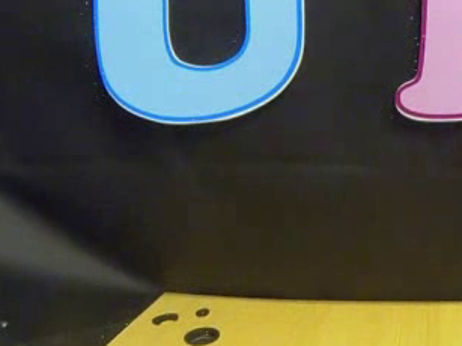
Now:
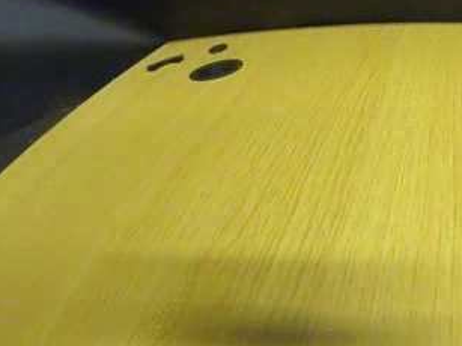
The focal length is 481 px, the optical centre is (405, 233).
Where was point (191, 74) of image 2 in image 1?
[185, 335]
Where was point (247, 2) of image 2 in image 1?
[220, 271]
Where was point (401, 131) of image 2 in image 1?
out of view
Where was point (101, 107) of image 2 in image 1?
out of view
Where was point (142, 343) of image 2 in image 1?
out of view
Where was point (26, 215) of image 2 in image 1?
out of view
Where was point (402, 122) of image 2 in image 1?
out of view
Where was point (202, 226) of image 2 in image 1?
out of view
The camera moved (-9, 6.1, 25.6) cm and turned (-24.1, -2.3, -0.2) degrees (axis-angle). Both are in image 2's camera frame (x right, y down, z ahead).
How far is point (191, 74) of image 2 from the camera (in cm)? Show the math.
Match in image 1: (185, 335)
Lens distortion: too large to triangulate
Estimated depth ≈ 43.1 cm
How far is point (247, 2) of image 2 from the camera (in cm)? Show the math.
Match in image 1: (220, 271)
Lens distortion: too large to triangulate
Estimated depth ≈ 45.0 cm
